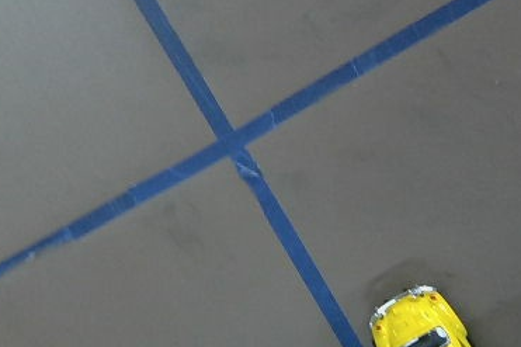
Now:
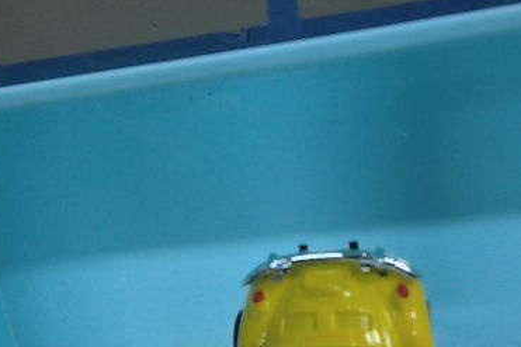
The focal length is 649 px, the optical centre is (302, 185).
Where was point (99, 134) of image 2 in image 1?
out of view
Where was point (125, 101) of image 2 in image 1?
out of view
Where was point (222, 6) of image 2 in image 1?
out of view
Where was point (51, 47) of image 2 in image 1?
out of view
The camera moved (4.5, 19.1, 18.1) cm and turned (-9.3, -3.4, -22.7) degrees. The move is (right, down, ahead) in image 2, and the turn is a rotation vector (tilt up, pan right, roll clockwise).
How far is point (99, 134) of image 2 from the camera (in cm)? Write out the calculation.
Same point in image 1: out of view, so can't triangulate
Depth: about 23.6 cm
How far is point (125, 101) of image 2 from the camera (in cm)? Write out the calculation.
Same point in image 1: out of view, so can't triangulate
Depth: about 23.2 cm
